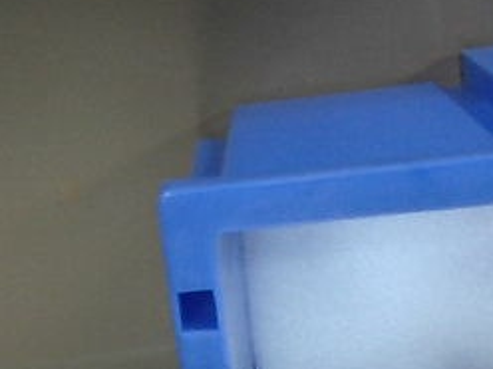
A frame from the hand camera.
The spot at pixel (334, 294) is 2.9 cm above the work surface.
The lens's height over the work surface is 32.8 cm.
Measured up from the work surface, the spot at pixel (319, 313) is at 2.9 cm.
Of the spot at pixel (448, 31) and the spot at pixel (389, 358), the spot at pixel (448, 31) is lower.
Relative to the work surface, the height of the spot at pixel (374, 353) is 2.9 cm.
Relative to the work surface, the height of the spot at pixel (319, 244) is 2.9 cm.
